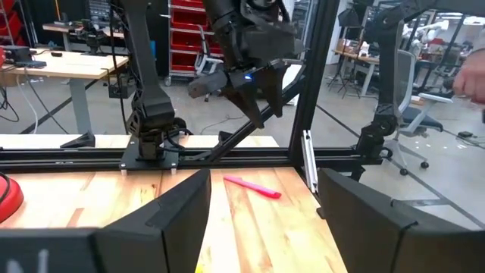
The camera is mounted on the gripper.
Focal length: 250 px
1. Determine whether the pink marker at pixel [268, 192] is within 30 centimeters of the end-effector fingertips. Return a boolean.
false
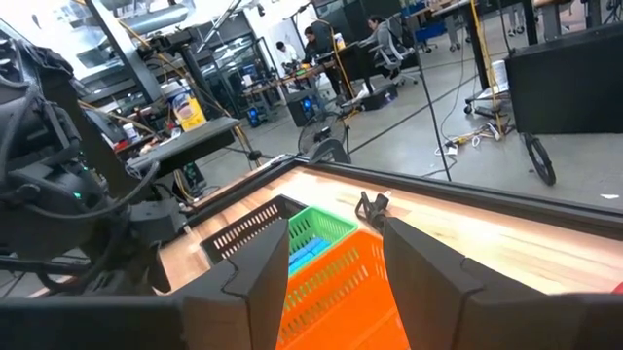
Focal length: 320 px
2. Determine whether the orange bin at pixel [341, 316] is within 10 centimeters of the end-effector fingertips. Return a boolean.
false
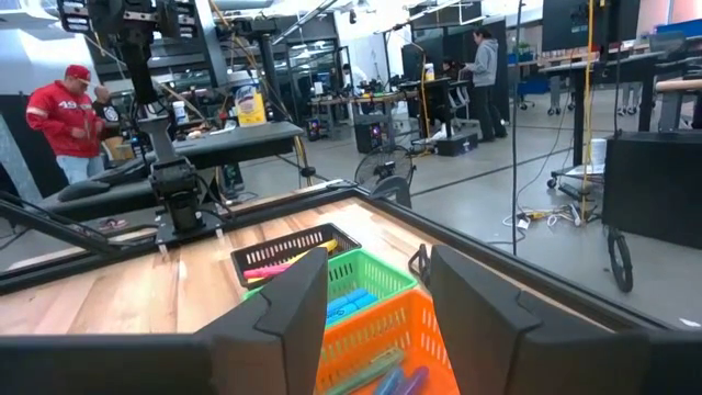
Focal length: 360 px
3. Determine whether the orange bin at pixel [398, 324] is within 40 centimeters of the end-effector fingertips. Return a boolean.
true
